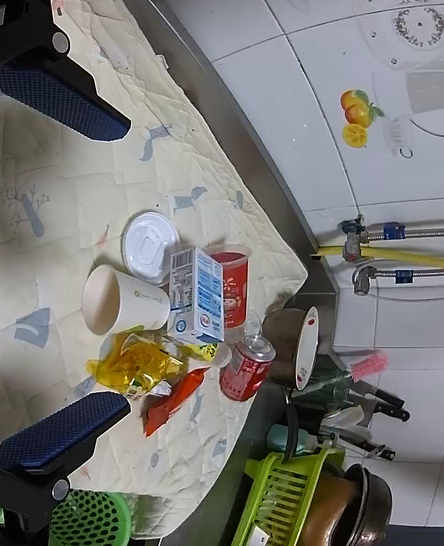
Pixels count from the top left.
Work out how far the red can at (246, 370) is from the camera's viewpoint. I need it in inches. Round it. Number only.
19
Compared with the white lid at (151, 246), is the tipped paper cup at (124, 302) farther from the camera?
No
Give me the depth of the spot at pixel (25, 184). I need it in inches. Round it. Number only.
10
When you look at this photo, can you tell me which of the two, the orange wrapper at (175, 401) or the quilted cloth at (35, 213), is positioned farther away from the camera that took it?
orange wrapper
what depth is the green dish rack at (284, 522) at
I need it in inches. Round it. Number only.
19
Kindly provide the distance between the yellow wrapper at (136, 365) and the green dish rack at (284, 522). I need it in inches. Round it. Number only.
20
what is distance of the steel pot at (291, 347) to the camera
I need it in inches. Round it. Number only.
23
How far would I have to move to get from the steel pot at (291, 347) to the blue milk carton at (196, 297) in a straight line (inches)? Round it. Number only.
12
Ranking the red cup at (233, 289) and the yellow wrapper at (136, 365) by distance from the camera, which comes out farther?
red cup
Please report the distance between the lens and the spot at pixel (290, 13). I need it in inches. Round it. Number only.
10
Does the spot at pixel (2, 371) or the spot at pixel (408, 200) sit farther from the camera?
spot at pixel (408, 200)
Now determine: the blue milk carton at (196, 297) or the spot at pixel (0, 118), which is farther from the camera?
blue milk carton at (196, 297)
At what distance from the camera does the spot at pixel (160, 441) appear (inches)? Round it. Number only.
16
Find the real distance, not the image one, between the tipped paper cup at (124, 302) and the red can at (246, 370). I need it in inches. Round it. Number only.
10
